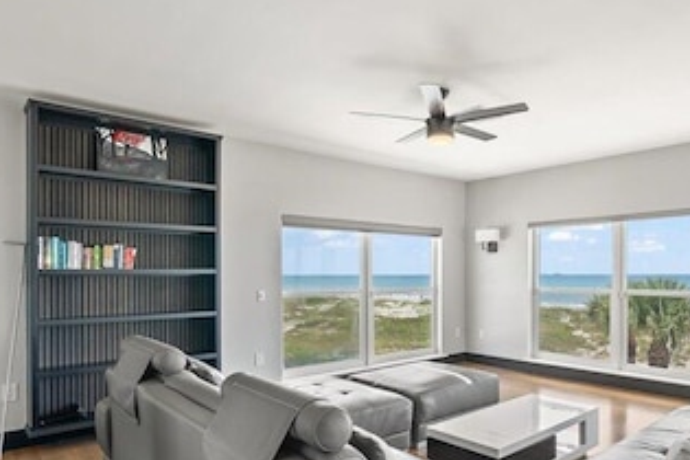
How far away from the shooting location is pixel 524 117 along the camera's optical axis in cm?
424

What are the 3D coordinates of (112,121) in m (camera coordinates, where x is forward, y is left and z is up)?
(4.84, 1.73, 0.82)

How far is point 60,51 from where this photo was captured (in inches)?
145

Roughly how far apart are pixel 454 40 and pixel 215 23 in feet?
4.16

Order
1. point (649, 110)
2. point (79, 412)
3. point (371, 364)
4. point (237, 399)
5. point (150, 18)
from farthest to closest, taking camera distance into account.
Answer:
point (371, 364), point (79, 412), point (649, 110), point (150, 18), point (237, 399)

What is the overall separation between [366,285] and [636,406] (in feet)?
10.8

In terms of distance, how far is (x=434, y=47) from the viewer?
3109 millimetres

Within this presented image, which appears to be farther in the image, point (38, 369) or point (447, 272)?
point (447, 272)

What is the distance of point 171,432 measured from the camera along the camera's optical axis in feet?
7.34

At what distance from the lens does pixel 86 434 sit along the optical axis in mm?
4571

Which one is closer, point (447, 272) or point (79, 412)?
point (79, 412)

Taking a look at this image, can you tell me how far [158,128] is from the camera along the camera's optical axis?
16.4 ft

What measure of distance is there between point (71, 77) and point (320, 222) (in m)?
2.58

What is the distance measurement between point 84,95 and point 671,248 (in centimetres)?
541

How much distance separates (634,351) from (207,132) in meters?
4.86

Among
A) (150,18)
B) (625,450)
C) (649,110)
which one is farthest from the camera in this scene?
(649,110)

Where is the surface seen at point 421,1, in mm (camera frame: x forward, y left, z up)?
(2628, -415, 1090)

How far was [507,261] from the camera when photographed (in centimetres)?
656

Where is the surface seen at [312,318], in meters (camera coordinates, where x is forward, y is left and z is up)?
(5.94, 0.27, -1.01)

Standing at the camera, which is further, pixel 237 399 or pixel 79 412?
pixel 79 412

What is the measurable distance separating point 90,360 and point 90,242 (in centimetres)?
96

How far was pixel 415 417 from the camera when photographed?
12.0 ft

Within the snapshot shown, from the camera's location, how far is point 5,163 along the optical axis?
4.60 metres
